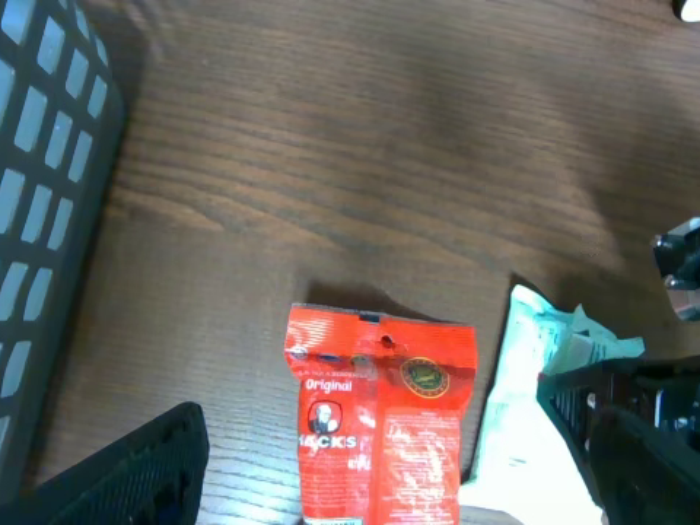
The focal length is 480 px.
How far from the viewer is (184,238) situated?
302 millimetres

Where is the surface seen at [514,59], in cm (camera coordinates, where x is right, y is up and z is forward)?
(11.4, 14.1, 31.8)

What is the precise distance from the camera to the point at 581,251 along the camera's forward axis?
29.6 centimetres

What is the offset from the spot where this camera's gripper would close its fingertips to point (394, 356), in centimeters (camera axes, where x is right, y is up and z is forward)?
(1.7, -1.9, 17.2)

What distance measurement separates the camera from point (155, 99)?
0.316 metres

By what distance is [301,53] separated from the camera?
1.049 ft

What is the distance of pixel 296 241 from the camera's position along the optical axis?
0.986 ft

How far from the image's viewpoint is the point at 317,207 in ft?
0.996

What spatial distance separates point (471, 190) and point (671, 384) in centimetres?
16.9

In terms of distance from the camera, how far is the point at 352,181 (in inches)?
12.04

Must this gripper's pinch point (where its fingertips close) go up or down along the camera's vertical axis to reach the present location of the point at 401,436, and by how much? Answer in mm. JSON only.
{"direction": "down", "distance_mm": 58}

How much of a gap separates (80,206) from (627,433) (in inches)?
11.29

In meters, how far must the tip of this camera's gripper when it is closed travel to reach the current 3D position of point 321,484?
0.165

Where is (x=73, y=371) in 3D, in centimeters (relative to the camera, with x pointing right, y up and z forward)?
(-16.0, -6.3, 29.1)

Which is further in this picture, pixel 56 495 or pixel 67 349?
pixel 67 349

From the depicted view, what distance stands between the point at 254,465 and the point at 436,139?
9.11 inches

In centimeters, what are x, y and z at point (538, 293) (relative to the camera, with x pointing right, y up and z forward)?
(11.9, -2.0, 28.7)

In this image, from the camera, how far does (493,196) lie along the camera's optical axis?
30.3 cm

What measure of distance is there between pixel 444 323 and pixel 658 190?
0.574ft

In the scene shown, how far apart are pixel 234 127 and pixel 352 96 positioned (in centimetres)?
7.9

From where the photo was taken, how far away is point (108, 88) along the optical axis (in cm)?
28.4

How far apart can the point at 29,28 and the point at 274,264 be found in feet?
0.522

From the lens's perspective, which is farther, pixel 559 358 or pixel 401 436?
pixel 559 358

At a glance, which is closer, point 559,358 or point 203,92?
point 559,358

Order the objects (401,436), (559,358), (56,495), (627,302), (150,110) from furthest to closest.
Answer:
1. (150,110)
2. (627,302)
3. (559,358)
4. (401,436)
5. (56,495)

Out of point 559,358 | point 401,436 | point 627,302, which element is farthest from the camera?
point 627,302

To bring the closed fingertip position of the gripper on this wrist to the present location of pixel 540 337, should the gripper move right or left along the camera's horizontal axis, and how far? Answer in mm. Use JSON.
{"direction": "right", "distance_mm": 106}
